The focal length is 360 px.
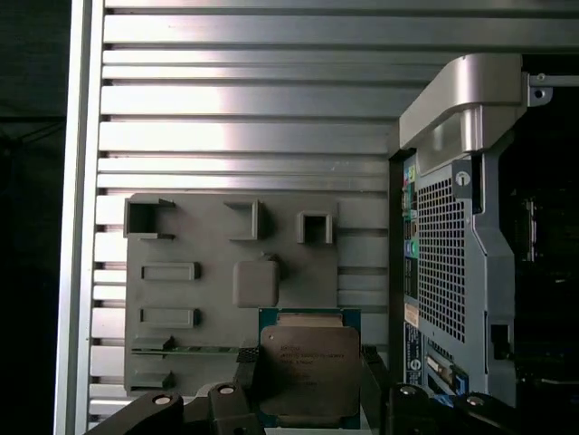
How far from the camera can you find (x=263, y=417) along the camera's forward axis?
15.2cm

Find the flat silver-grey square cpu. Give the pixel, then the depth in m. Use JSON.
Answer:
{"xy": [310, 385], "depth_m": 0.152}

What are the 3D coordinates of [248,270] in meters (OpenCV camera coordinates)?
(-0.025, 0.032, 0.231)

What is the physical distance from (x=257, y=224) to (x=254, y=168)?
75mm

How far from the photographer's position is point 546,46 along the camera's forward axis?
0.382 metres

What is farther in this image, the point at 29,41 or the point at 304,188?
the point at 29,41

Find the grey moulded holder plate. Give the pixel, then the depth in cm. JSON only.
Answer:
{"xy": [208, 245], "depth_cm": 37.2}

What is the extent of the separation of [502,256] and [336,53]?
279 mm

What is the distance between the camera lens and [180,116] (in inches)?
15.19

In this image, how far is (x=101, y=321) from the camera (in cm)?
37.6

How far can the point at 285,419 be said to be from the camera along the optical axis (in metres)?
0.151

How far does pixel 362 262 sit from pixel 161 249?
0.686ft

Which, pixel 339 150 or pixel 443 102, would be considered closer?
pixel 443 102

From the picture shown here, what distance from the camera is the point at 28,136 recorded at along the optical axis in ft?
3.770

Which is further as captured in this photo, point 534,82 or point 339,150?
point 339,150

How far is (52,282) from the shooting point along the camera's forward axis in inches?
47.36

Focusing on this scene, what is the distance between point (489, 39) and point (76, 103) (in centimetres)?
45.3

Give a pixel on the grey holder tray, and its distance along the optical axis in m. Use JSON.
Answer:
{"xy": [181, 245], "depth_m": 0.372}

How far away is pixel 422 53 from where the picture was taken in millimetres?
384

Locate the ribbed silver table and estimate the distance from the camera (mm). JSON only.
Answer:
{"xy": [271, 109], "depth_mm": 383}

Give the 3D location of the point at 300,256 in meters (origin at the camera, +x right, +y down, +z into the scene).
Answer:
(0.013, 0.036, 0.371)
